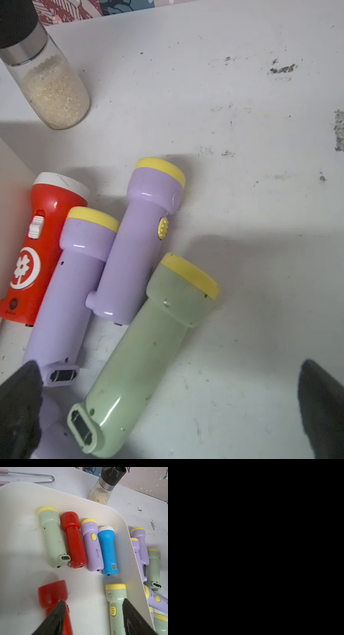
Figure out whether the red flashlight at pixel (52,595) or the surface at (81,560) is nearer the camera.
red flashlight at pixel (52,595)

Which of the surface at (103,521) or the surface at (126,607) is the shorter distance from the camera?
surface at (126,607)

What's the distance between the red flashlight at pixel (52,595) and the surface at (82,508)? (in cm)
18

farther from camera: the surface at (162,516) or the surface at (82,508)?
surface at (162,516)

